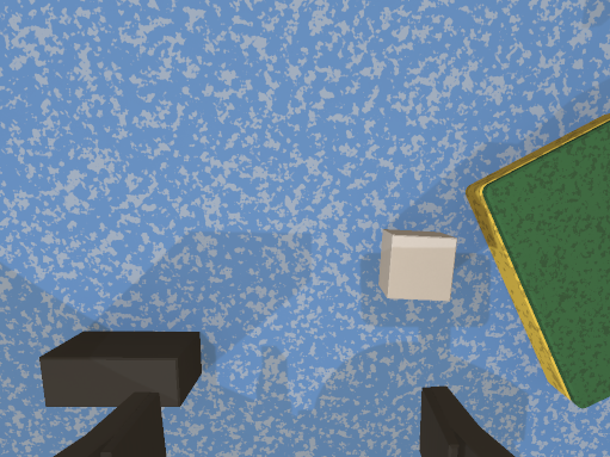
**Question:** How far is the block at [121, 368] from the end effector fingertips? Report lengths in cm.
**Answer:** 9.5 centimeters.

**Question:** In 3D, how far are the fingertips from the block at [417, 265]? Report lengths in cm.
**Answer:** About 8.7 centimeters from the block at [417, 265].

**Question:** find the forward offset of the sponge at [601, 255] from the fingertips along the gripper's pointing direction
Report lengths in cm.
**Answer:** The sponge at [601, 255]: 6.8 centimeters.

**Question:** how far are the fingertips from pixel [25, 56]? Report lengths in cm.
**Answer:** 18.8 centimeters in a straight line.

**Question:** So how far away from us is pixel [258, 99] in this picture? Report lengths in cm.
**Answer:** The depth is 17.8 centimeters.

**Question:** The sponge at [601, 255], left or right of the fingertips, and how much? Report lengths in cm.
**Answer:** 12.5 centimeters to the right, roughly.

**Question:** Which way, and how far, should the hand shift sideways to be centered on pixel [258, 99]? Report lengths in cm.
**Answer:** I'd say 2.0 centimeters to the left.

